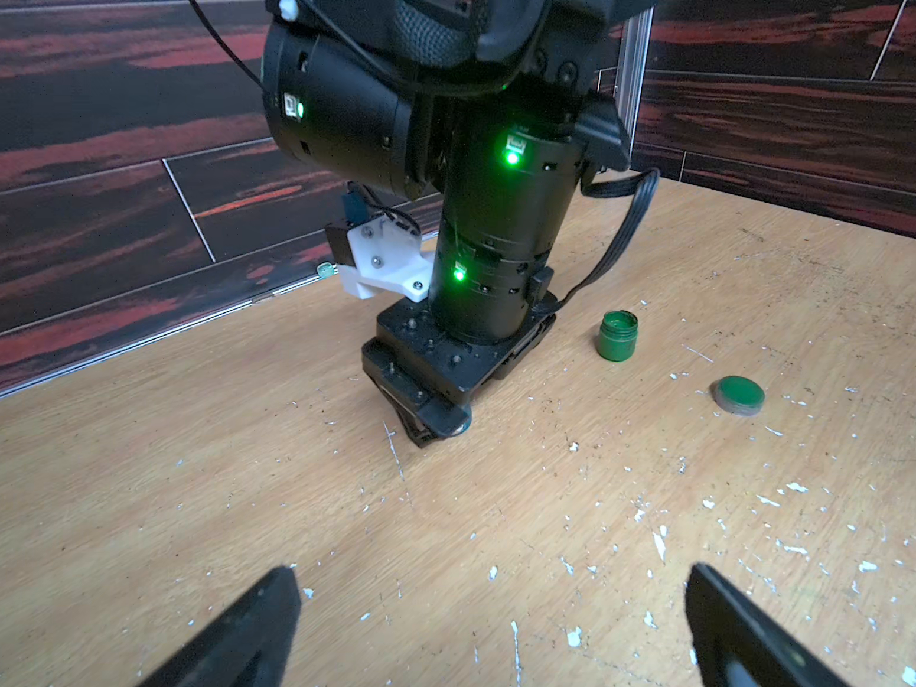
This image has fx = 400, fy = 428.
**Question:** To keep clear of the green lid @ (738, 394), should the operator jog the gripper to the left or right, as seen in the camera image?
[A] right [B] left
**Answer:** B

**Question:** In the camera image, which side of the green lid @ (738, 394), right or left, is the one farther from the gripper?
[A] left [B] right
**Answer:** B

